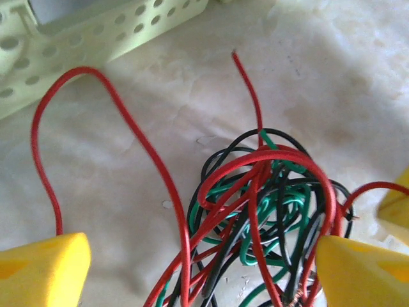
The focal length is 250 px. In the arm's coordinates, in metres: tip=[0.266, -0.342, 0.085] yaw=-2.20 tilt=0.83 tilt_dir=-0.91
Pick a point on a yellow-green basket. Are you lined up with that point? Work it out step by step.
Yellow-green basket: at (109, 35)
Spot straight below the gripper: (170, 245)
Gap right in the image ≈ -0.049 m
Gap up in the image ≈ 0.120 m
Image right, in the arm's axes = (cos(yaw), sin(yaw)) = (cos(-2.20), sin(-2.20)) = (-0.589, -0.808)
Image up, in the arm's axes = (-sin(yaw), cos(yaw)) = (0.808, -0.589)
Move = gap right × image right + gap up × image up = -0.049 × (-0.589, -0.808) + 0.120 × (0.808, -0.589) = (0.126, -0.031) m
Goal = tip + move = (0.266, -0.342) + (0.126, -0.031) = (0.392, -0.373) m
Distance to move = √(0.126² + (-0.031)²) = 0.130 m
Lined up (within 0.02 m)? 0.130 ≥ 0.02, so no
